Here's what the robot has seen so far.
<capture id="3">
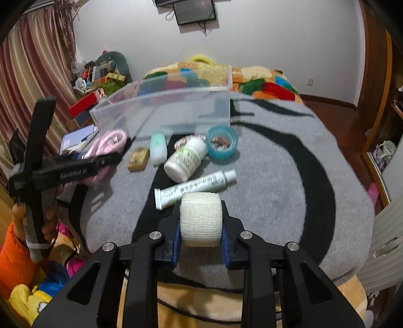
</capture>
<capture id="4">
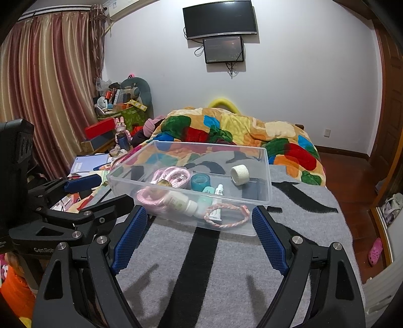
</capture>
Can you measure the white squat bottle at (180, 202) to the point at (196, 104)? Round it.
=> Looks like 67 inches.
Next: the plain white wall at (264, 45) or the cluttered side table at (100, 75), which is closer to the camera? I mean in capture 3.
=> The plain white wall.
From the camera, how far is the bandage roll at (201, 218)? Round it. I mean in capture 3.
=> Around 4 inches.
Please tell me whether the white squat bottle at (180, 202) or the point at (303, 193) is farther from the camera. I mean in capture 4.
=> The point at (303, 193), I'd say.
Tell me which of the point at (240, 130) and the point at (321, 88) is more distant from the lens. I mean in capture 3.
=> Farther: the point at (321, 88)
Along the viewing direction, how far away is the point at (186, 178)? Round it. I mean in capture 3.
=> That's 6 inches.
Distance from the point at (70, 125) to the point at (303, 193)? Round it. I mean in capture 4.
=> Roughly 78 inches.
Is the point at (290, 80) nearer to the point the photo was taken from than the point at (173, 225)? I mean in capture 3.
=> No
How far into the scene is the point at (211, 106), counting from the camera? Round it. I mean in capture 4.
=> The depth is 65 inches.
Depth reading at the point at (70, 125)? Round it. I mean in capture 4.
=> 49 inches, roughly.
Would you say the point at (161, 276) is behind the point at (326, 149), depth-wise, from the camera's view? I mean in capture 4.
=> No
